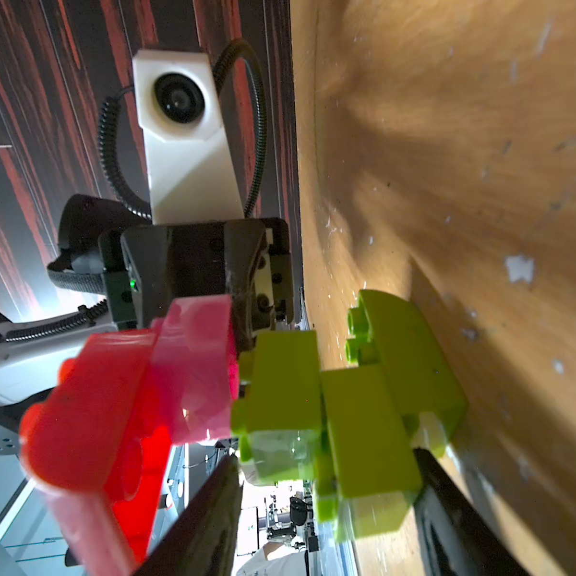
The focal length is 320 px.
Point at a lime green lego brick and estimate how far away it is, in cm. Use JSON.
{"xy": [378, 478], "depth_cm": 7.1}
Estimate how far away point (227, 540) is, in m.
0.09
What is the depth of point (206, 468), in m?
0.71
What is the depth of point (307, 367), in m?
0.09
